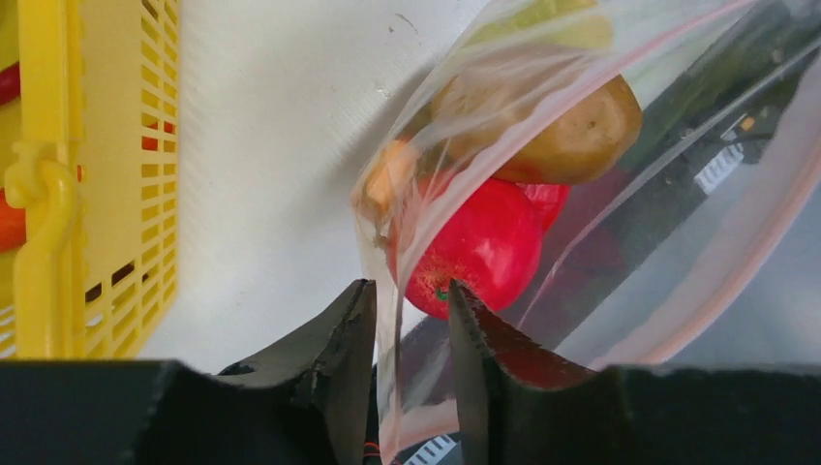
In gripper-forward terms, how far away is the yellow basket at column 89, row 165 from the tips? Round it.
about 7 cm
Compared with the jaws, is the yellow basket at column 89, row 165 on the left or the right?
left
